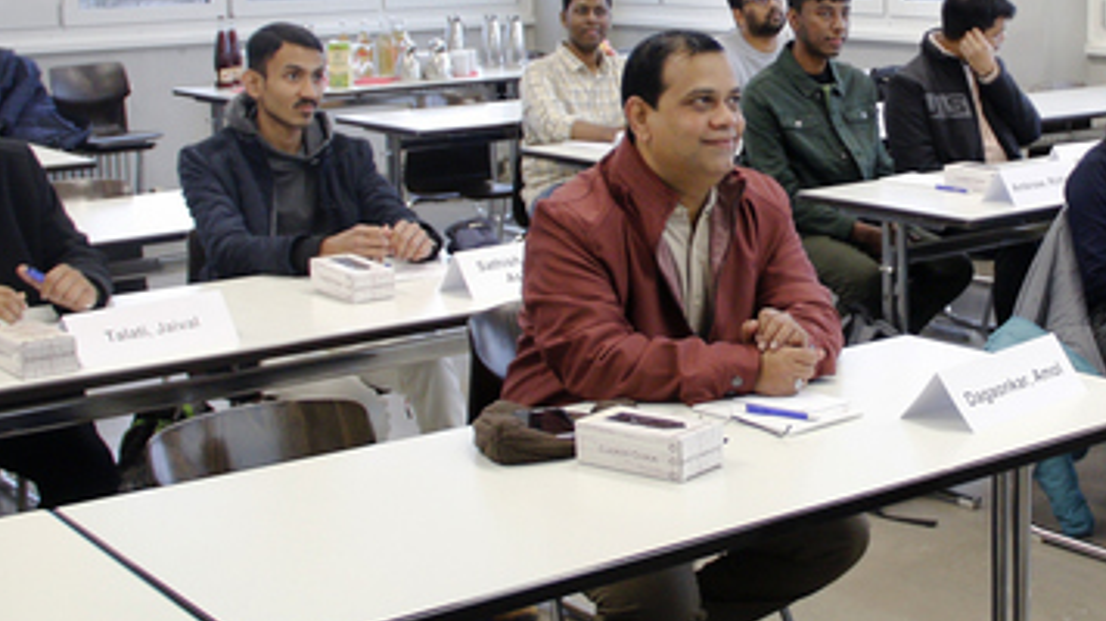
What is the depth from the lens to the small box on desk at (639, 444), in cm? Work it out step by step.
Edge pixels: (574, 443), (724, 443)
True span across the line of sight ~ 19.7 cm
Span in pixels = 724 - 574 = 150 px
Focal length ~ 1750 px
Distance = focal length * true span / span in pixels = 1750 * 19.7 / 150 = 229.8 cm
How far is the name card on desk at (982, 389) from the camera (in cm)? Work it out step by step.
Edge pixels: (904, 419), (1070, 360)
True span across the line of sight ~ 26.5 cm
Span in pixels = sqrt((1070 - 904)**2 + (419 - 360)**2) = 176 px
Distance = focal length * true span / span in pixels = 1750 * 26.5 / 176 = 263.5 cm
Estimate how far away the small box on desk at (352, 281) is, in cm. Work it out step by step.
Edge pixels: (309, 278), (396, 278)
True span across the line of sight ~ 17.3 cm
Span in pixels = 396 - 309 = 87 px
Distance = focal length * true span / span in pixels = 1750 * 17.3 / 87 = 348.0 cm
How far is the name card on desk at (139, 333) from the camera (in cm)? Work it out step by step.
Edge pixels: (75, 341), (231, 314)
True span across the line of sight ~ 28.1 cm
Span in pixels = sqrt((231 - 75)**2 + (341 - 314)**2) = 158 px
Distance = focal length * true span / span in pixels = 1750 * 28.1 / 158 = 311.2 cm
